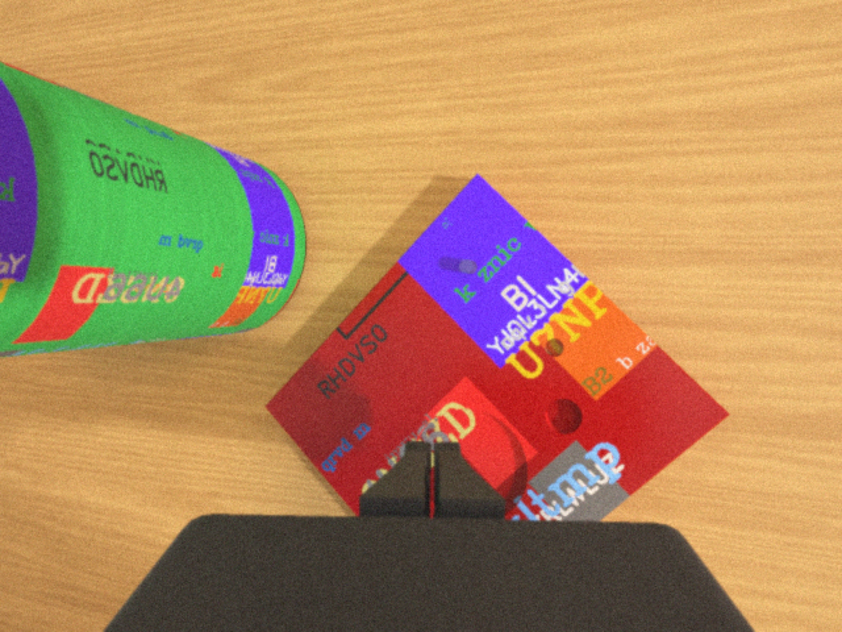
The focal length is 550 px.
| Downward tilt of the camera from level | 72 degrees |
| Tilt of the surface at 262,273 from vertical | 0 degrees |
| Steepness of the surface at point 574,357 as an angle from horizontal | 0 degrees |
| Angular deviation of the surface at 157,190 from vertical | 0 degrees |
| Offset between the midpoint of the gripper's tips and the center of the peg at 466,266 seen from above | 2 in |
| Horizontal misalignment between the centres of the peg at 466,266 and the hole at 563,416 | 2 in |
